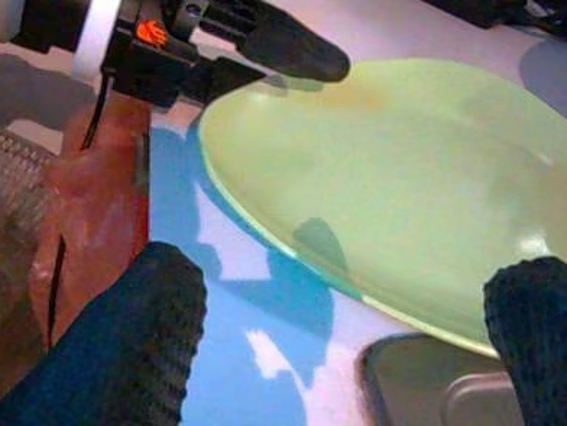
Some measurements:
**Range to the spot at x=339, y=238? Round it.**
About 23 cm.

**Range to the spot at x=521, y=354? Round it.**
About 9 cm.

**Range to the spot at x=274, y=238? Round it.**
About 21 cm.

**Range to the spot at x=424, y=400? Round it.**
About 18 cm.

